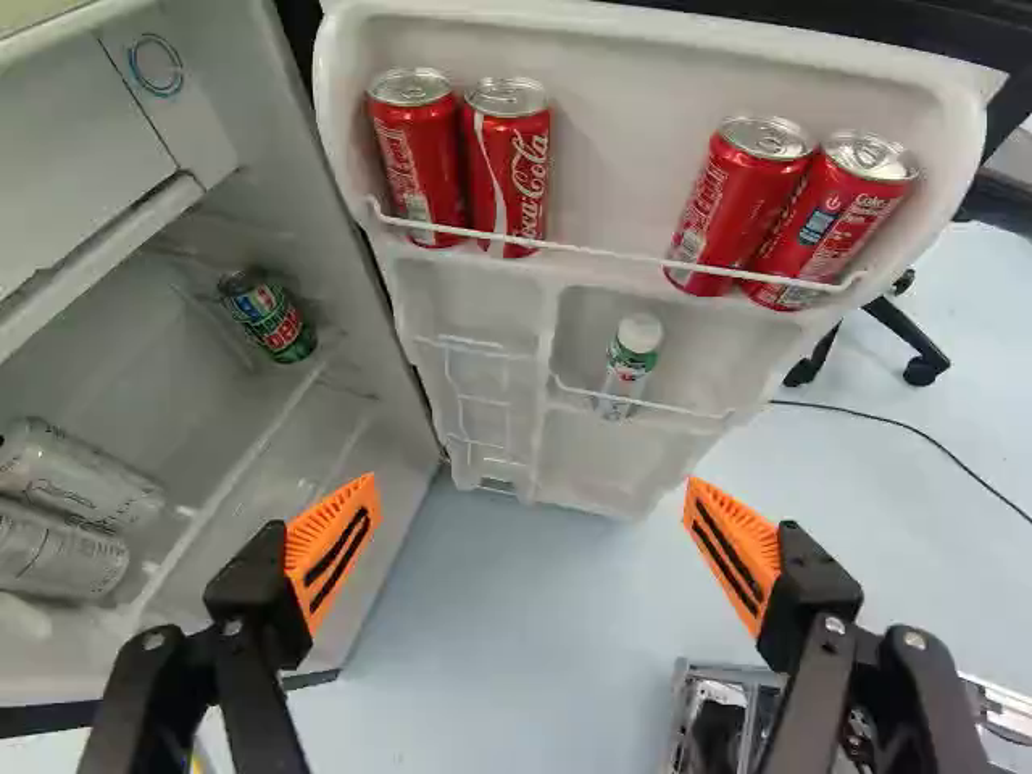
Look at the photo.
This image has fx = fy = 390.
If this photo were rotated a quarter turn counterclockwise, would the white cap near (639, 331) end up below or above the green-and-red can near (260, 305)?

above

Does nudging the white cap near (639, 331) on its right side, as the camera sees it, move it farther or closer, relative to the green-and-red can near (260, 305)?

closer

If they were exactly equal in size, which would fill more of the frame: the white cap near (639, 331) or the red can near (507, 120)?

the red can

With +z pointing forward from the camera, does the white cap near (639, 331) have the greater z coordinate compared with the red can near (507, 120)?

yes

